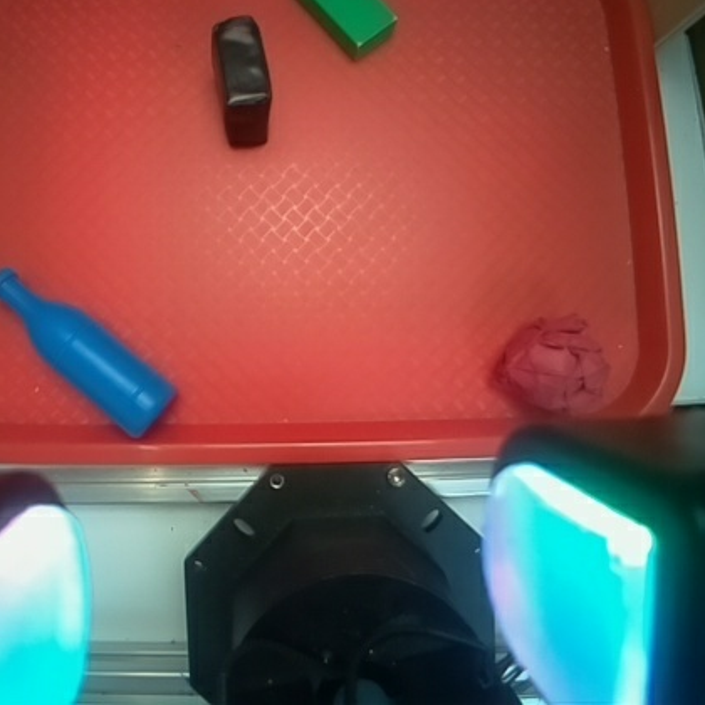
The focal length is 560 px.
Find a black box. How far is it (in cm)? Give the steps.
Pixel: (244, 78)
Edge pixels: (233, 17), (254, 146)
Size in the image = √((254 - 233)² + (146 - 17)²) = 131 px
True size ≈ 6.2 cm
Distance from the camera = focal length × true size / size in the image = 560 × 6.2 / 131 = 26.5 cm
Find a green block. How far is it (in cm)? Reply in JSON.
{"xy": [343, 4], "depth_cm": 29.5}
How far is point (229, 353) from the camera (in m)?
0.289
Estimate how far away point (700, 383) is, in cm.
30.3
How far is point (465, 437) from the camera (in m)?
0.273
